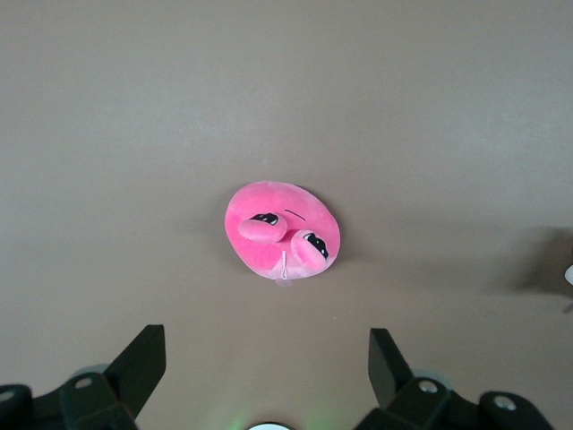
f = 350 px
1. What's the difference between how far the spot at (x=46, y=382) is and how far the pink toy at (x=282, y=230) is from the camera? Reply in plain English.
10.4 inches.
2. What's the difference between how far the spot at (x=192, y=334) is and how far the spot at (x=193, y=13) is from the camera? Reply in plain English.
3.7 inches.
3. Give me the depth of the spot at (x=48, y=43). Reply in plain English.
Looks like 23.5 inches.
4. In this picture, how far from the camera is the spot at (x=152, y=290)? Reply in plain English.
It's about 25.7 inches away.
5. What depth does the camera see the spot at (x=377, y=193) at? Reply in plain English.
I'd estimate 23.1 inches.
6. Would the spot at (x=314, y=400) be more than 40 inches from the camera in this shot? True or false?
False
7. Using depth, how far is the pink toy at (x=282, y=230) from the spot at (x=192, y=334)? Reply in plain English.
Approximately 13.6 inches.
